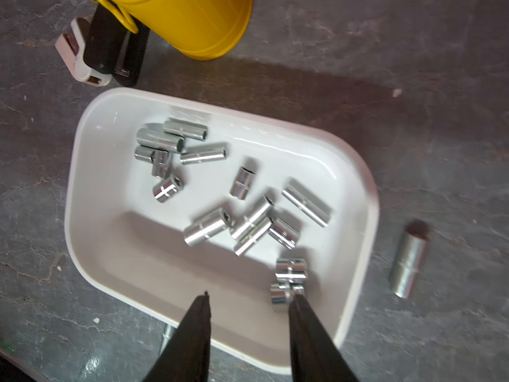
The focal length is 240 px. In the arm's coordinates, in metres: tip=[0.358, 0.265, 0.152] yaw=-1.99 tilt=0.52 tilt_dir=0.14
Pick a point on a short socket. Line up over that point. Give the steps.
Short socket: pixel (282, 294)
Spot straight below the gripper: (289, 230)
Offset right in the image ≈ -0.005 m
Offset up in the image ≈ -0.055 m
Image right, in the arm's axes = (cos(yaw), sin(yaw)) = (cos(-1.99), sin(-1.99)) = (-0.407, -0.913)
Image up, in the arm's axes = (-sin(yaw), cos(yaw)) = (0.913, -0.407)
Move = offset right × image right + offset up × image up = -0.005 × (-0.407, -0.913) + (-0.055) × (0.913, -0.407) = (-0.048, 0.027) m
Target = tip + move = (0.358, 0.265) + (-0.048, 0.027) = (0.310, 0.292) m
Distance to move = √((-0.048)² + 0.027²) = 0.055 m
Lined up before moving (within 0.02 m)? 0.055 ≥ 0.02, so no
